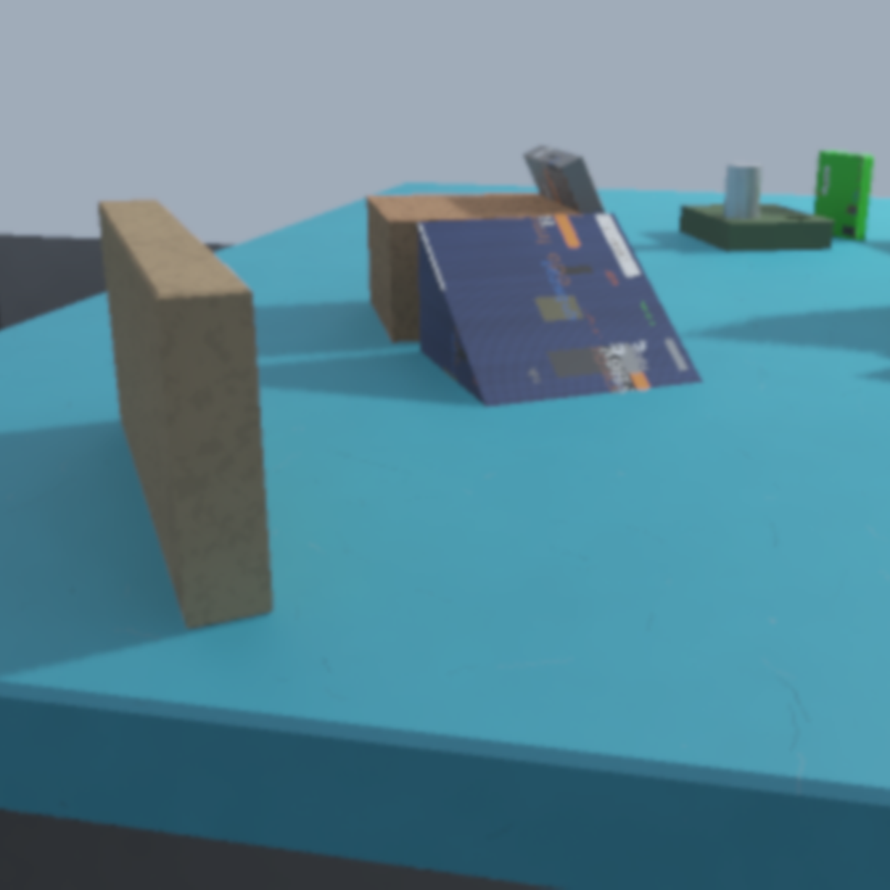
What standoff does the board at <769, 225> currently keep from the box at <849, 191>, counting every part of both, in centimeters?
2.2 cm
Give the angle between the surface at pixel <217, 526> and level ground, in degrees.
90°
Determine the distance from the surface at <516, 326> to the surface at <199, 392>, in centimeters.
19.9 cm
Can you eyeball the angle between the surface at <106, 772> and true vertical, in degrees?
0°
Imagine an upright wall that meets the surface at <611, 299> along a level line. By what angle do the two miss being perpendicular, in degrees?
34°
